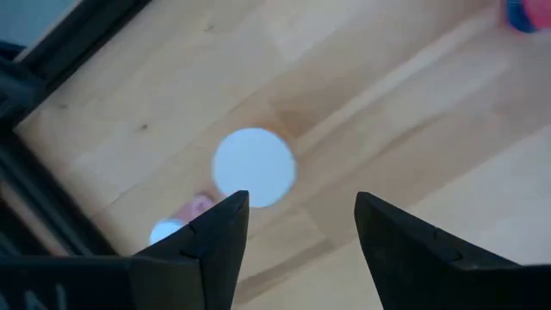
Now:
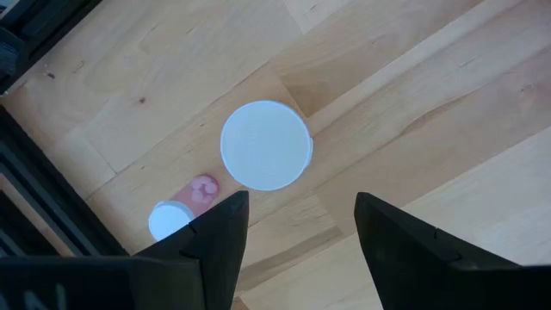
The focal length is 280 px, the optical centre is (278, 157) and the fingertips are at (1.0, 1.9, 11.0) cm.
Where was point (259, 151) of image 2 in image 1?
[248, 172]
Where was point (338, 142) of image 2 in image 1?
[323, 161]
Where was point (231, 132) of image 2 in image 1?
[224, 155]
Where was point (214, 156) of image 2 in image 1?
[210, 177]
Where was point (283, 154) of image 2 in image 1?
[269, 175]
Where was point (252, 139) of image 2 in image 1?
[241, 163]
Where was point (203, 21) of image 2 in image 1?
[199, 55]
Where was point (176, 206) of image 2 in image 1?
[176, 223]
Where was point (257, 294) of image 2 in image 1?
[253, 307]
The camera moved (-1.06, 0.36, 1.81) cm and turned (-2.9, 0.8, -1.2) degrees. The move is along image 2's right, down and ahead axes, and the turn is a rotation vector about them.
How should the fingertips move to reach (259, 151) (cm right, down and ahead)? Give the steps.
In image 1: (248, 172)
Lens distortion: small
With the camera's turn undone = (248, 172) rotated by (2.9, -0.8, 1.2) degrees = (244, 157)
Parallax in x = 244 − 259 = -15 px
Pixels from centre = 244 − 278 = -34 px
Depth = (focal length × move right − pixels from centre × move ahead) / parallax = (280 × (-1.06) − (-34) × 1.81) / (-15) = (-296.8 − (-61.54)) / (-15) = -235.26 / (-15) = 15.7 cm
Right of the camera = (x − centre x) × depth / focal length = (259 − 278) × 15.7 / 280 = -1.1 cm
Down from the camera = (y − centre y) × depth / focal length = (151 − 157) × 15.7 / 280 = -0.3 cm
From the fingertips = (right, down, depth) − fingertips = (-1.1, -0.3, 15.7) − (1.0, 1.9, 11.0) = (-2.1, -2.2, 4.7) cm
If I closed now, would that point be between the fingertips? no
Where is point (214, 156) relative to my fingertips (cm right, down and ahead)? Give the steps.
In image 1: (210, 177)
Lens distortion: small
With the camera's turn undone = (210, 177) rotated by (2.9, -0.8, 1.2) degrees = (206, 161)
Parallax in x = 206 − 214 = -8 px, too small to triangulate
Estimated depth ≈ 22.5 cm
Right of the camera = (x − centre x) × depth / focal length = (214 − 278) × 22.5 / 280 = -5.1 cm
Down from the camera = (y − centre y) × depth / focal length = (156 − 157) × 22.5 / 280 = -0.1 cm
From the fingertips = (right, down, depth) − fingertips = (-5.1, -0.1, 22.5) − (1.0, 1.9, 11.0) = (-6.1, -2.0, 11.5) cm
If I closed now, would that point be between the fingertips? no
